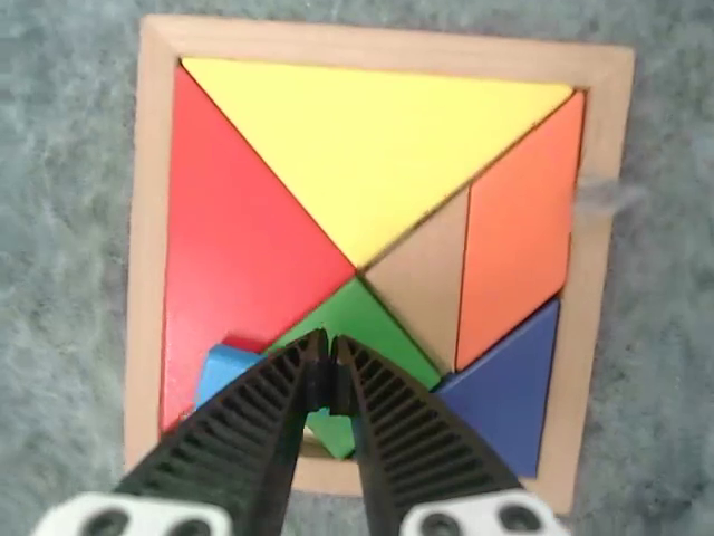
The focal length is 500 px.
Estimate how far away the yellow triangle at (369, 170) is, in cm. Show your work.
Real size ≈ 5.4 cm
Opposite edges: (362, 267), (377, 70)
Apparent size = √((377 - 362)² + (267 - 70)²) = 198 px
Distance from the camera = focal length × real size / apparent size = 500 × 5.4 / 198 = 13.6 cm
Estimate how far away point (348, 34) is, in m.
0.138
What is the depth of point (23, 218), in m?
0.147
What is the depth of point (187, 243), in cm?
14.3
